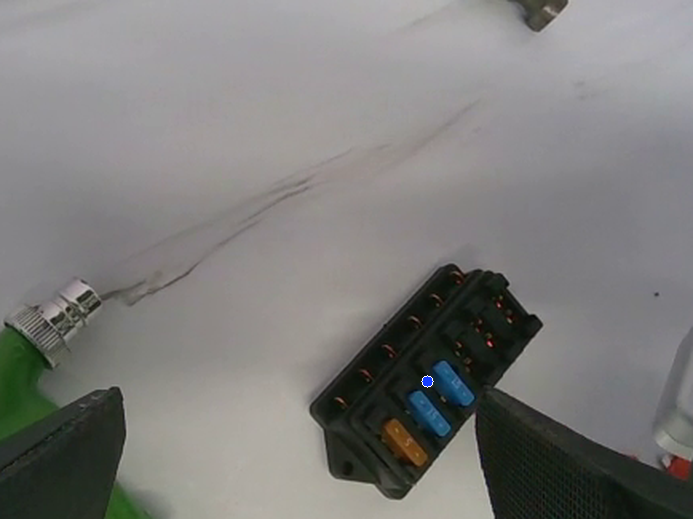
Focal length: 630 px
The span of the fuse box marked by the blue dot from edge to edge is 4.8 centimetres.
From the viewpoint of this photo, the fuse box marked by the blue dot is 23.7 centimetres away.
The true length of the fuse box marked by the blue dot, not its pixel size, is 10.6 centimetres.
